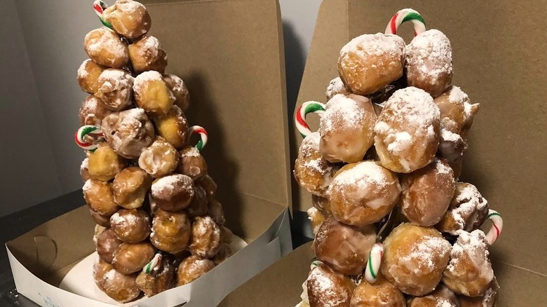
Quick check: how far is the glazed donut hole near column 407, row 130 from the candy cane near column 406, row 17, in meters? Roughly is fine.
0.07 meters

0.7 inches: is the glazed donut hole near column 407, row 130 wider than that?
yes

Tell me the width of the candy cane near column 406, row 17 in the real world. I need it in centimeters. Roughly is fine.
2 centimeters

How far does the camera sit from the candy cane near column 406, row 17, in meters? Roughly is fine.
0.39 meters

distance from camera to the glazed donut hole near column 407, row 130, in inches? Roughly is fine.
14 inches

